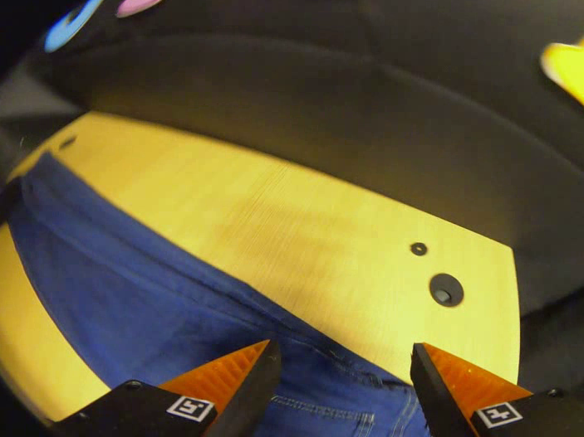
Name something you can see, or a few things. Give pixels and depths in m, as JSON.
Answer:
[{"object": "legs", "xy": [129, 282], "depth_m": 0.255}]

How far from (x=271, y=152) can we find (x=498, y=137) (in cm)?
33.5

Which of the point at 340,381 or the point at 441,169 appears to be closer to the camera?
the point at 340,381

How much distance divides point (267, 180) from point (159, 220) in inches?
7.02

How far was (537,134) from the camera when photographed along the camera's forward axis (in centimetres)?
18.0

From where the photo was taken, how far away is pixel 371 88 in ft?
0.806

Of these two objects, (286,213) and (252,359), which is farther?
(286,213)

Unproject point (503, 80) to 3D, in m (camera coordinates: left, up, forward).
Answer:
(-0.187, 0.160, 0.159)

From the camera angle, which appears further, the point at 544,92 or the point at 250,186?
the point at 250,186

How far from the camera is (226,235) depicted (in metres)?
0.332

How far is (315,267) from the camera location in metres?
0.310

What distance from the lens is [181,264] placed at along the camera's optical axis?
28.3 centimetres

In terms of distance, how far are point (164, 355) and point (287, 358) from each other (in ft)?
0.411

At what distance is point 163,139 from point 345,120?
379mm

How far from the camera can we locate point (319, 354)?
0.734ft

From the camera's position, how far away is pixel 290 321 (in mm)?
249

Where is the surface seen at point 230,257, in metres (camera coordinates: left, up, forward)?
(0.074, -0.051, 0.307)

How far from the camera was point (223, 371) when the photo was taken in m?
0.105
